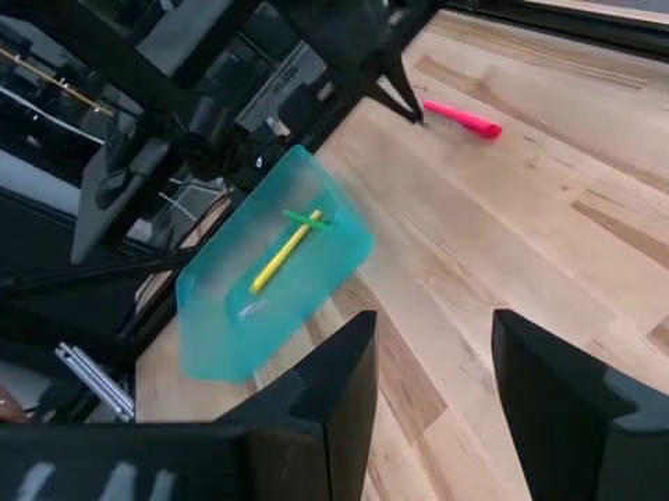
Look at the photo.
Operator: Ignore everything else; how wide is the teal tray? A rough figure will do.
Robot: 261 millimeters.
